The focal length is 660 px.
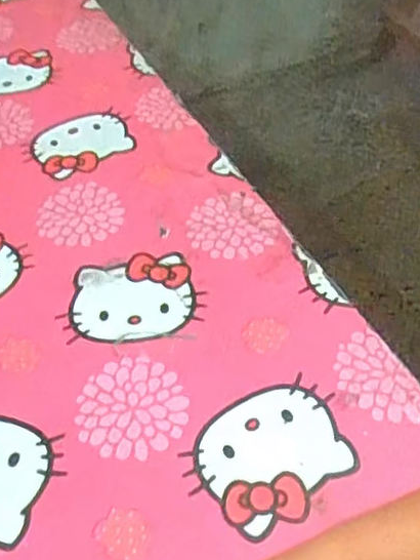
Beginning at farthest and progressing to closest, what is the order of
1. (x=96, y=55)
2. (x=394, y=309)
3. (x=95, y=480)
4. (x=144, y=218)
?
(x=394, y=309) → (x=96, y=55) → (x=144, y=218) → (x=95, y=480)

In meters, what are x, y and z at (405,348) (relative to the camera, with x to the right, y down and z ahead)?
(0.422, 0.147, 1.401)

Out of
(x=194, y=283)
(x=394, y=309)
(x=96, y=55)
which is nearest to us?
(x=194, y=283)

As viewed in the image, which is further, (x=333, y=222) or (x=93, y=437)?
(x=333, y=222)

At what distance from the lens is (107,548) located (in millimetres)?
343

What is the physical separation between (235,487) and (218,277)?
14.6cm

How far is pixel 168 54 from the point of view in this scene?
1.94 m

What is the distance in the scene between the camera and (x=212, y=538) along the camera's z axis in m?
0.34

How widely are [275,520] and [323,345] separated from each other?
0.11m

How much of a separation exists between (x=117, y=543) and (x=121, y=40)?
49.4cm

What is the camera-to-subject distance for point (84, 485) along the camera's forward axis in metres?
0.37

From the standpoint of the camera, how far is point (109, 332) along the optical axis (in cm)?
43.0

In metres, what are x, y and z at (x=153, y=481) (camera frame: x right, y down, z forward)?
(-0.029, 0.106, 0.361)

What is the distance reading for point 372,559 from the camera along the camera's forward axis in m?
0.26

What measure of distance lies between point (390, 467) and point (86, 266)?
242mm

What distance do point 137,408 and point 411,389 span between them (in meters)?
0.16

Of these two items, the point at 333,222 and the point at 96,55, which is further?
the point at 333,222

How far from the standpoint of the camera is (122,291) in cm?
44.9

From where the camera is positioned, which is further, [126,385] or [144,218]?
[144,218]

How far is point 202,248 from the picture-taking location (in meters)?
0.47

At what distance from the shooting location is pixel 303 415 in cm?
37.5

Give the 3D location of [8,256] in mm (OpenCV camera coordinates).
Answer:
(-139, -17, 480)

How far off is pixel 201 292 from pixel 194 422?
3.69 inches
